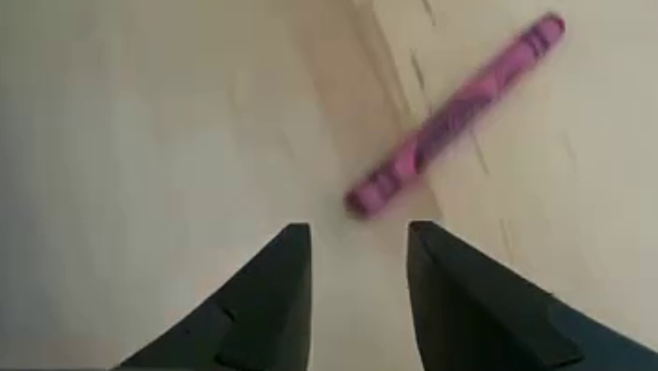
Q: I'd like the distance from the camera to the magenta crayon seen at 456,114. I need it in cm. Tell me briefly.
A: Roughly 16.7 centimeters.
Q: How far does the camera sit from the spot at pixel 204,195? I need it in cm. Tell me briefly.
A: 16.0 centimeters.
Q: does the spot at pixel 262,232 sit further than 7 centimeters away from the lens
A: yes
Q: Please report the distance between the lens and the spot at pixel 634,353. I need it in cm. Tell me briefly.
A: Approximately 6.4 centimeters.
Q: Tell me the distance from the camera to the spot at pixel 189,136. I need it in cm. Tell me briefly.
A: Roughly 16.4 centimeters.
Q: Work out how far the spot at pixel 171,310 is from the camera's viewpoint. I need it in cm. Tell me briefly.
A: Its depth is about 15.0 centimeters.
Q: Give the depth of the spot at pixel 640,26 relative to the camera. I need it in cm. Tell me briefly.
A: Its depth is about 18.2 centimeters.
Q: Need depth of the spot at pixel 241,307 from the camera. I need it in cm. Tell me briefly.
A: 7.2 centimeters, roughly.
